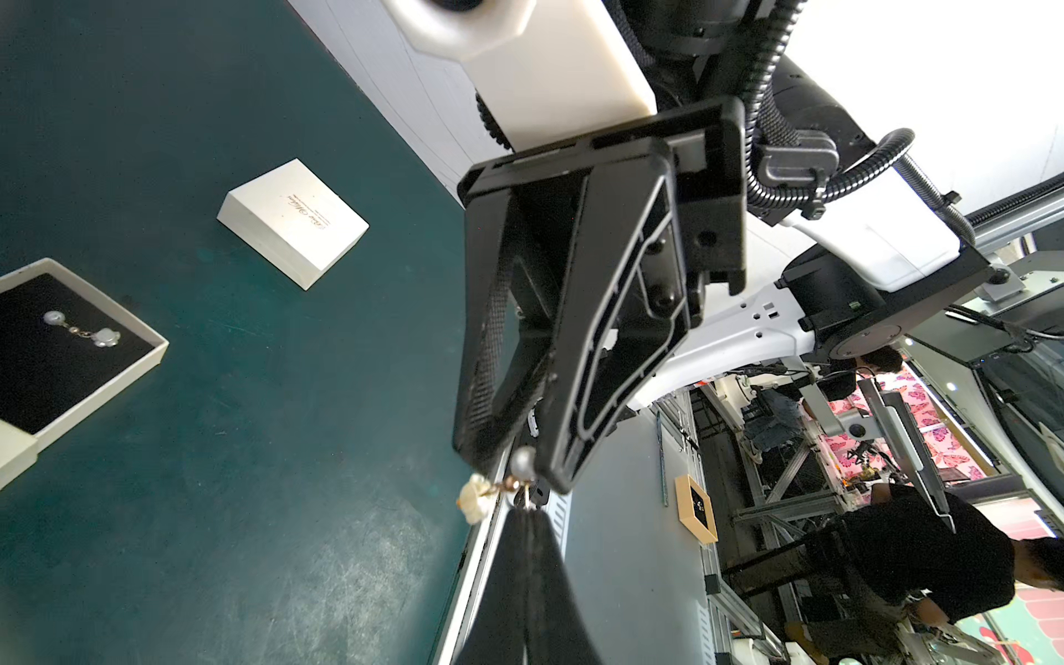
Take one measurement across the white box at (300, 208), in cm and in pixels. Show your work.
Physical span: about 9.5 cm
Opposite edges: (259, 253), (324, 183)
Span in the image = sqrt((324 - 259)^2 + (253 - 183)^2) = 96 px
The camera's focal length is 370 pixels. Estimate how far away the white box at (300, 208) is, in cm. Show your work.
Depth = focal length * physical span / span in the image = 370 * 9.5 / 96 = 36.6 cm
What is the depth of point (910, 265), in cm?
30.3
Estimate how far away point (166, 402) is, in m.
0.249
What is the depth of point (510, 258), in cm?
12.1
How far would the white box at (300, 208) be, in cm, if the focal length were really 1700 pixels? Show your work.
Depth = focal length * physical span / span in the image = 1700 * 9.5 / 96 = 168.2 cm
